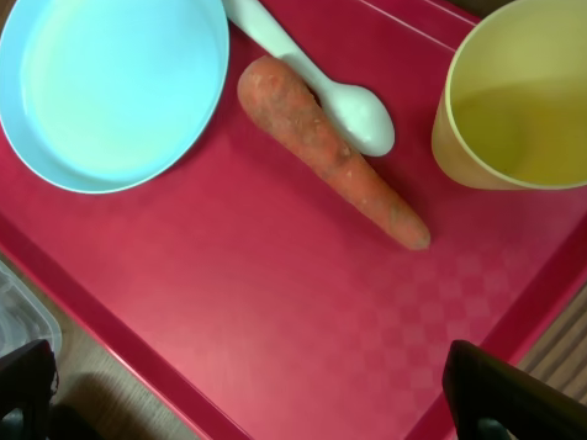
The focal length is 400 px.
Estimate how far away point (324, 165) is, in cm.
22.9
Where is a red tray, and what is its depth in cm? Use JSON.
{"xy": [279, 321], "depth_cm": 25.8}
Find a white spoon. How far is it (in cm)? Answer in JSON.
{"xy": [355, 111], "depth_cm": 24.0}
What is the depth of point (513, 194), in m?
0.23
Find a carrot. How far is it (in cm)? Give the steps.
Pixel: (281, 107)
Opposite edges: (246, 69), (425, 247)
Apparent size = √((425 − 246)² + (247 − 69)²) = 252 px
Actual size ≈ 14.6 cm
Depth = focal length × actual size ÷ apparent size = 400 × 14.6 ÷ 252 = 23.2 cm
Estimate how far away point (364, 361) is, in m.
0.24
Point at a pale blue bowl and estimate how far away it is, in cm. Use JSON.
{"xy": [111, 63], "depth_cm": 29.5}
